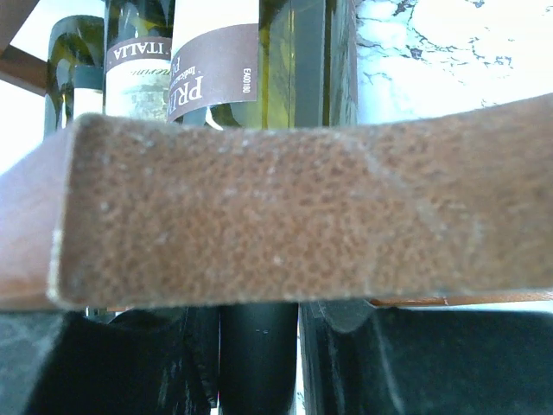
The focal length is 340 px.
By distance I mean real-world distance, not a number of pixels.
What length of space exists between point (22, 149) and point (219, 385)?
0.505m

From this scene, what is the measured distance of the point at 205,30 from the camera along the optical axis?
10.8 cm

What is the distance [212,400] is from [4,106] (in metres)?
0.498

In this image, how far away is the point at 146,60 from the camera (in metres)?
0.158

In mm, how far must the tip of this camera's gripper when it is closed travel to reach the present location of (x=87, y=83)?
201

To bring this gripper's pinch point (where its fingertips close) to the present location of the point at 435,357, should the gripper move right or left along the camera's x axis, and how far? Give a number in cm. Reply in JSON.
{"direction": "right", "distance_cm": 2.0}

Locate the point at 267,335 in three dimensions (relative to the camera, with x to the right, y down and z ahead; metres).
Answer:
(-0.004, 0.040, 0.109)

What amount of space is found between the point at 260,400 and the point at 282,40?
115mm

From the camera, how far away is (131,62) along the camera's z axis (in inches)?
6.28

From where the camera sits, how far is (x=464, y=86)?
0.156m

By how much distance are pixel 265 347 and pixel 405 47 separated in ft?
0.540

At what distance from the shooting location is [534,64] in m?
0.140

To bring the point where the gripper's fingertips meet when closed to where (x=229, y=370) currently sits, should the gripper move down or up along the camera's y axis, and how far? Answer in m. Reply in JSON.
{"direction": "down", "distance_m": 0.033}

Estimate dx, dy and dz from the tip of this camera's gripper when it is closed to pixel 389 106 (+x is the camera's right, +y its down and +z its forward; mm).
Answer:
(64, -74, 28)

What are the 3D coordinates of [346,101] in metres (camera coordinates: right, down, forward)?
(0.024, -0.038, 0.118)

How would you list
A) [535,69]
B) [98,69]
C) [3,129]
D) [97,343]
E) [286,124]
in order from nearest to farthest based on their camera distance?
[97,343]
[286,124]
[535,69]
[98,69]
[3,129]

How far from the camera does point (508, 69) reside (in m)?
0.146

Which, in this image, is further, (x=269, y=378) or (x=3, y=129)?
(x=3, y=129)

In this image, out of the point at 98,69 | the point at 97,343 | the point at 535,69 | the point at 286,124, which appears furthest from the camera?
the point at 98,69

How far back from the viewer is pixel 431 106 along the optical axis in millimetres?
163

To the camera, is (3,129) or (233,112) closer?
(233,112)

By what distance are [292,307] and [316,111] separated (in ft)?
0.213

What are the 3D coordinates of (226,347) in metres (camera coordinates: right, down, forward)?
(-0.017, 0.045, 0.111)

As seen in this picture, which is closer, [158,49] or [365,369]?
[365,369]

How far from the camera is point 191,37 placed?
0.111 m

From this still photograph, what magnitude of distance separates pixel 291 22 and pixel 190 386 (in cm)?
10.8

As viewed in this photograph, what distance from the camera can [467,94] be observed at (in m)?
0.154
